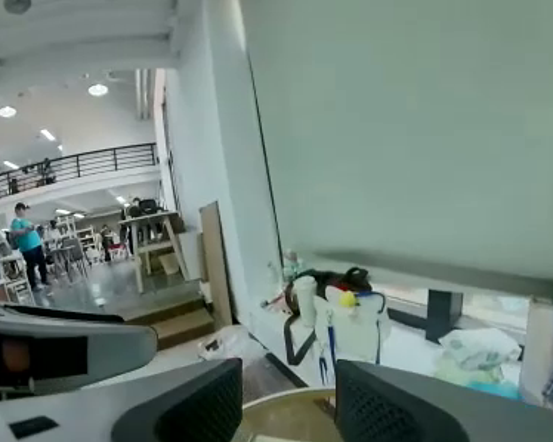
**Question:** Estimate the real-world distance between the surface at x=315, y=407 and the surface at x=241, y=195. Answer in a sentence.
**Answer:** In the real scene, the surface at x=315, y=407 and the surface at x=241, y=195 are separated by 1.09 m, point to point.

**Question:** how far is the surface at x=399, y=362 from the surface at x=262, y=226 in real life
Answer in a sentence.
**Answer:** Taking depth into account, the surface at x=262, y=226 and the surface at x=399, y=362 are 0.99 m apart.

**Question:** Give the depth of the surface at x=241, y=195 relative to the camera. Tell me briefly.
**Answer:** The surface at x=241, y=195 sits 1.28 m from the camera.

**Question:** Say the depth of the surface at x=169, y=293. Answer in a sentence.
**Answer:** The z-distance from the camera to the surface at x=169, y=293 is 2.13 m.

**Question:** Compute the depth of the surface at x=83, y=160 in camera coordinates. Answer in a sentence.
**Answer:** The surface at x=83, y=160 has a depth from the camera of 6.22 m.

**Question:** What's the depth to the surface at x=315, y=407? Answer in a sentence.
**Answer:** From where the picture was taken, the surface at x=315, y=407 is about 0.39 m away.

